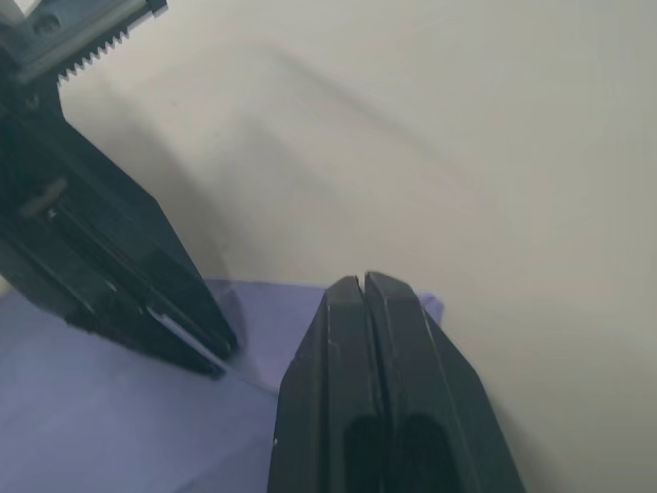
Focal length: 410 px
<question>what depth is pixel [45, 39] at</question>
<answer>About 9.6 cm</answer>
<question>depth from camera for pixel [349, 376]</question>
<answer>About 6.2 cm</answer>
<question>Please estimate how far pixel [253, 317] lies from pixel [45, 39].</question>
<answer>About 8.4 cm</answer>
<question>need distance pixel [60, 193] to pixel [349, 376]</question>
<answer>About 8.2 cm</answer>
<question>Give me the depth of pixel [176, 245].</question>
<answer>About 10.1 cm</answer>
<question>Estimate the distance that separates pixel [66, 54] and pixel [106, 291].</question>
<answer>About 5.8 cm</answer>
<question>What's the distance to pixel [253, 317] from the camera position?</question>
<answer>About 11.1 cm</answer>
